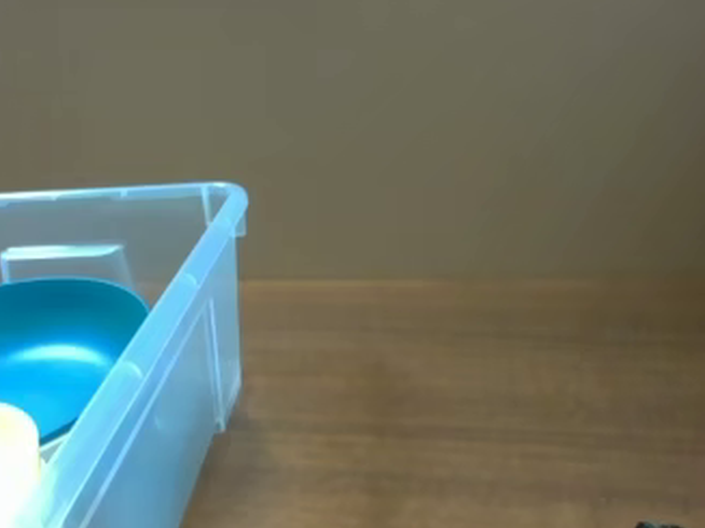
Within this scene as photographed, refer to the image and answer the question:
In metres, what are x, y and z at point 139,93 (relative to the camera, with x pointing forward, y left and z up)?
(0.584, 0.180, 0.143)

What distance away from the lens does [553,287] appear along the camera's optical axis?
0.574 meters

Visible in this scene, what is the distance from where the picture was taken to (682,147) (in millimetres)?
565

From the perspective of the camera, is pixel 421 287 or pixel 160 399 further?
pixel 421 287

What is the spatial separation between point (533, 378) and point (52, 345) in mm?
317

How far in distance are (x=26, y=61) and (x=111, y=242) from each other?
22.6cm

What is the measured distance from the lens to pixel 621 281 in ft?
1.912

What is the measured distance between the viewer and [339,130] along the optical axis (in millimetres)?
583

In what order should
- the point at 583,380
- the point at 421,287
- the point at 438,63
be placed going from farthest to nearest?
1. the point at 421,287
2. the point at 438,63
3. the point at 583,380

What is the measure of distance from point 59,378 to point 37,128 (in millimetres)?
278

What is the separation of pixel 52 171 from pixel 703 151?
549 mm

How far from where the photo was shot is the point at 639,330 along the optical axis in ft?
1.653

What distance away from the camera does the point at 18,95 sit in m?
0.595

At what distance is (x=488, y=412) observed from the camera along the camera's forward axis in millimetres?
421

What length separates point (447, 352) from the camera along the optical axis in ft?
1.605

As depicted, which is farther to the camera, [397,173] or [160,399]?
[397,173]

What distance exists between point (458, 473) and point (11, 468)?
0.775 feet

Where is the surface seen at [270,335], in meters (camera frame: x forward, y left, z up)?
(0.523, 0.062, -0.054)

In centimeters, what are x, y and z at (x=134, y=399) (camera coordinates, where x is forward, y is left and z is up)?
(22.5, 7.2, -4.5)

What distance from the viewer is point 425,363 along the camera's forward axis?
47.8 cm

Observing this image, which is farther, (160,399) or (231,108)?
(231,108)

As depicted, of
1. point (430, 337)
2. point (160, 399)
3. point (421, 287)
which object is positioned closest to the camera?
point (160, 399)

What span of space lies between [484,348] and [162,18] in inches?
14.03
